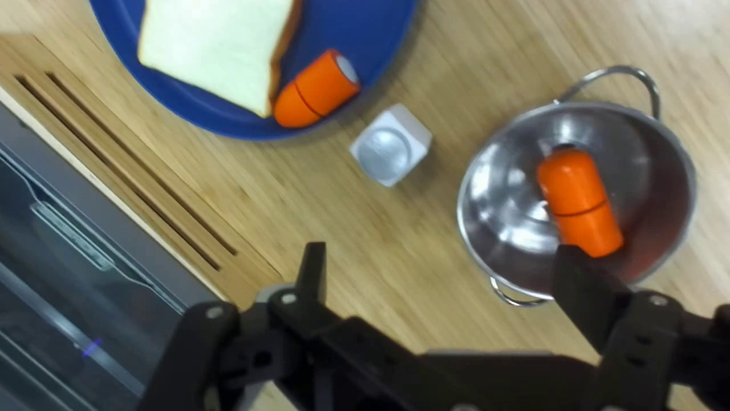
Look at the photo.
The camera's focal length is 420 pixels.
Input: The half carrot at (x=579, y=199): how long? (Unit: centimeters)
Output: 7
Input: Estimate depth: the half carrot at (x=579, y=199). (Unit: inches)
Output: 10
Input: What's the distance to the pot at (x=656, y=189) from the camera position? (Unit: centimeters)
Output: 25
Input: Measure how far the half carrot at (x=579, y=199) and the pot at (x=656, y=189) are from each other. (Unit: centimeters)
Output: 5
